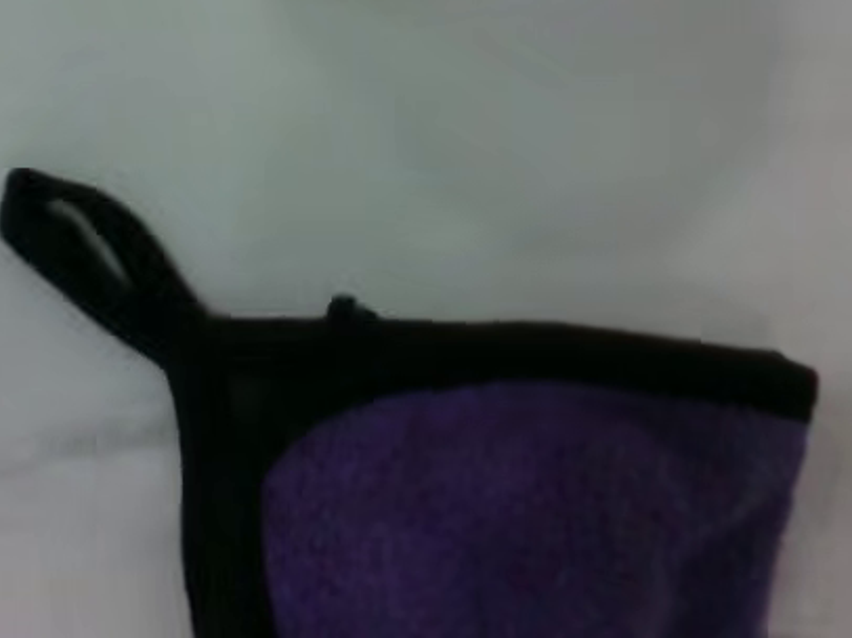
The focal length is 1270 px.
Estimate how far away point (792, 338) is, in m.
0.26
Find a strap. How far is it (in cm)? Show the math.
Position in the image: (74, 234)
Endpoints: (67, 298), (133, 216)
Size in the image = sqrt((133 - 67)**2 + (298 - 216)**2) = 105 px
Real size ~ 2.3 cm
Distance from the camera = focal length * real size / size in the image = 1270 * 2.3 / 105 = 27.8 cm
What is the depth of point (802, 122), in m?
0.27
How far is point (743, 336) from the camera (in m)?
0.27
